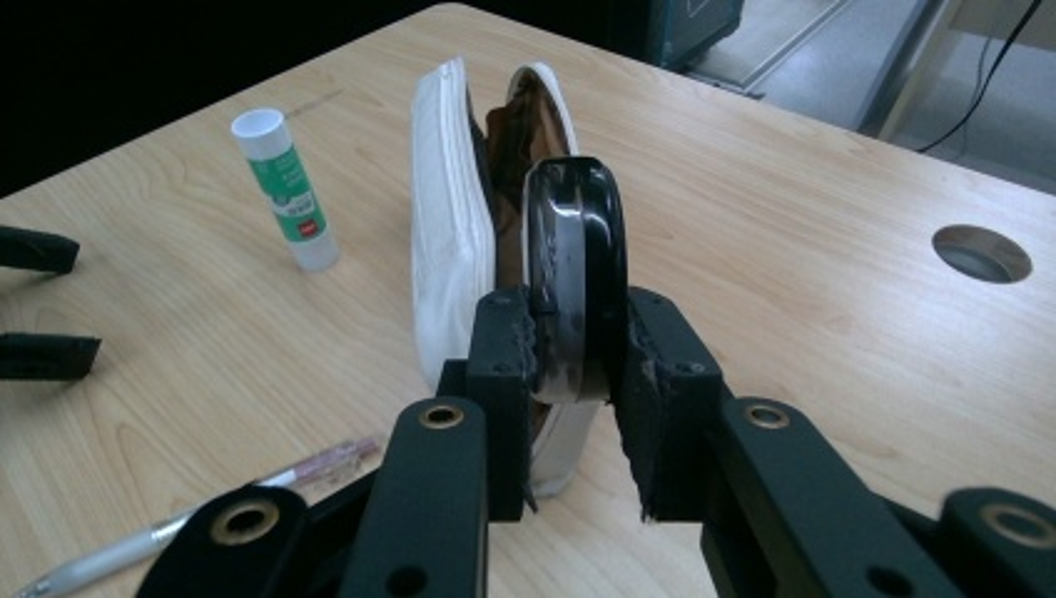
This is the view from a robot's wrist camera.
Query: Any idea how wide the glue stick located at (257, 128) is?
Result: 2.2cm.
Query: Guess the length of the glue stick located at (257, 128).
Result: 9.5cm.
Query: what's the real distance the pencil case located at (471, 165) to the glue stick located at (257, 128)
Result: 13.1cm.
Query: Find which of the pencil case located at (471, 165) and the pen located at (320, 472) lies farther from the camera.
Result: The pen.
